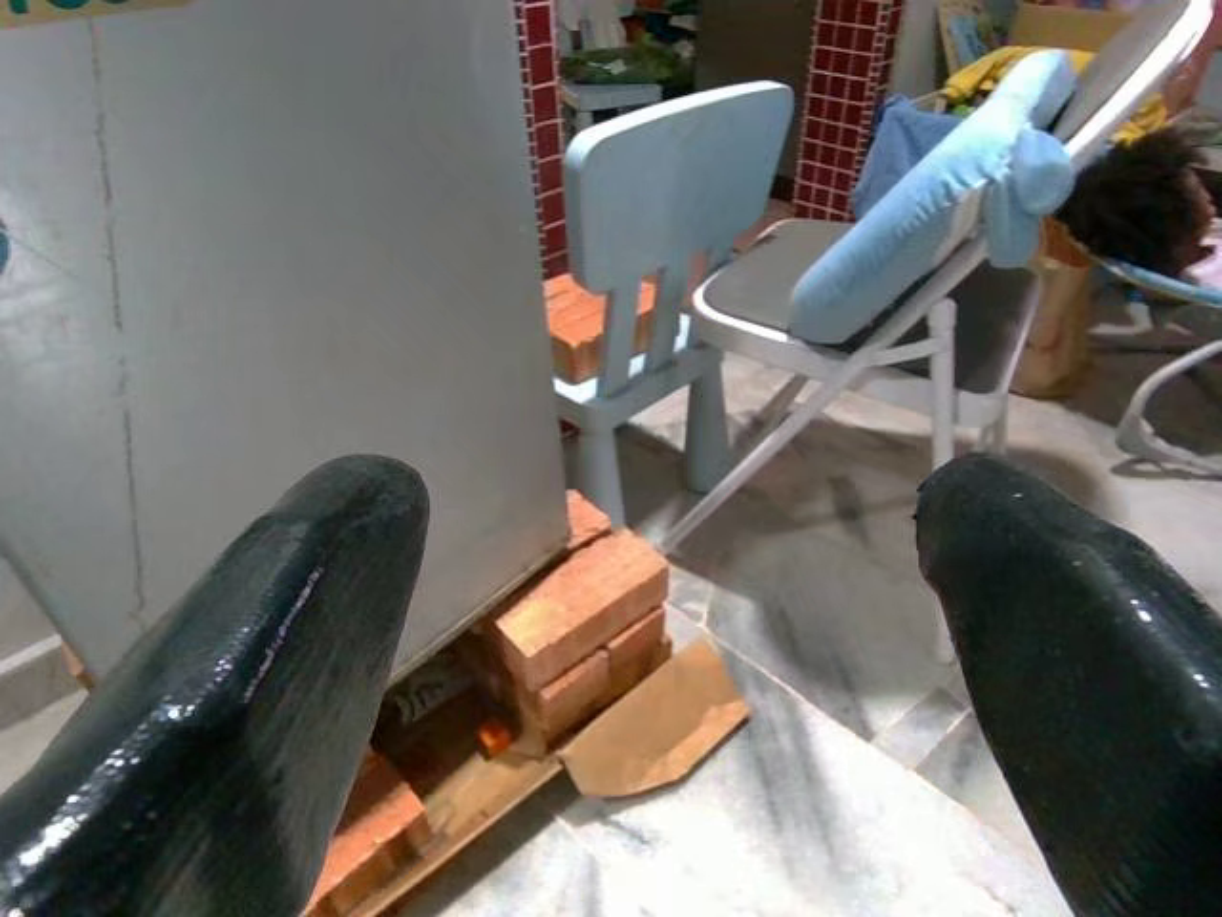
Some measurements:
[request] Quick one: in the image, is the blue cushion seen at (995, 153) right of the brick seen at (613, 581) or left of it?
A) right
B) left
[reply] A)
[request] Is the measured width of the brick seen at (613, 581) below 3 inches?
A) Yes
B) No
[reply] B)
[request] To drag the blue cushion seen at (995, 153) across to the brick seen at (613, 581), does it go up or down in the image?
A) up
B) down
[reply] B)
